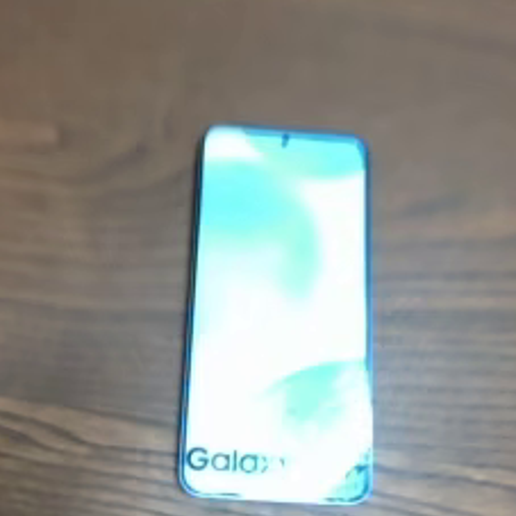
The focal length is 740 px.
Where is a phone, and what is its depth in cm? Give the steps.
Pixel: (278, 358)
Edges: (274, 498), (294, 131)
Span in the image = √((294 − 274)² + (498 − 131)²) = 368 px
True span ≈ 15.8 cm
Depth = focal length × true span ÷ span in the image = 740 × 15.8 ÷ 368 = 31.8 cm
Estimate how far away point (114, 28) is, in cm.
35.1
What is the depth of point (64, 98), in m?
0.34
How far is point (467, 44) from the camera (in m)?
0.36
